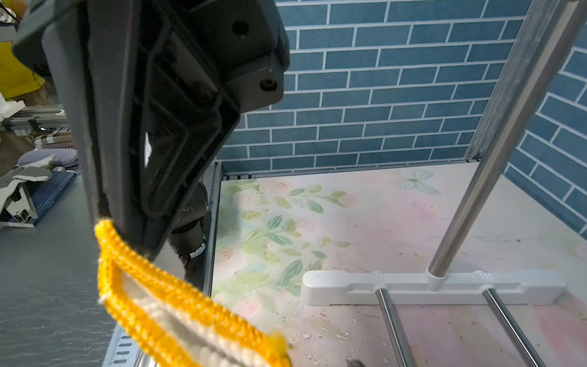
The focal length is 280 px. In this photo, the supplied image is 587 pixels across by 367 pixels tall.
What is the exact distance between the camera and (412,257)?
517 millimetres

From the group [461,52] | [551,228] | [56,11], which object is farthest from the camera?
[461,52]

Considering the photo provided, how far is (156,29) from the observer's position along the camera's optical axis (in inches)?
3.87

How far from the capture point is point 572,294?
18.64 inches

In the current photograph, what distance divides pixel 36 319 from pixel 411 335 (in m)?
0.57

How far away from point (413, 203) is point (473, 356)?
31.9cm

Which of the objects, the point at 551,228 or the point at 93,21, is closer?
the point at 93,21

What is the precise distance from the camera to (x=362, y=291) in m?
0.41

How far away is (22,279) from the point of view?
0.42 metres

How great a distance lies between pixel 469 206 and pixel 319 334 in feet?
0.81

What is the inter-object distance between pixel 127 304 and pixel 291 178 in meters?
0.64

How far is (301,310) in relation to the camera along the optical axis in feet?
1.36

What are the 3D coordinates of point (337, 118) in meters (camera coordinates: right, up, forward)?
(0.108, 0.149, 0.739)

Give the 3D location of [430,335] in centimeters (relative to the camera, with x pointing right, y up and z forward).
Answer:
(19.5, -20.5, 40.0)

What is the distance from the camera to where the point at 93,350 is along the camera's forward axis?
1.117 ft

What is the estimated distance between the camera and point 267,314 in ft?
1.33

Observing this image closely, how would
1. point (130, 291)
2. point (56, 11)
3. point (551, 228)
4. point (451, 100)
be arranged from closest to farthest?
point (130, 291) → point (56, 11) → point (551, 228) → point (451, 100)

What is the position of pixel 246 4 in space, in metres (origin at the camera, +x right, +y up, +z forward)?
(-0.018, 0.060, 0.108)

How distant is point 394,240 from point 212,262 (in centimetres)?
35.0

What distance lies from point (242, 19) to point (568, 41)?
291 mm

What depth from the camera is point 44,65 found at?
111 millimetres

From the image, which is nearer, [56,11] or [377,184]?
[56,11]

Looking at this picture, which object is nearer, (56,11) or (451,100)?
(56,11)
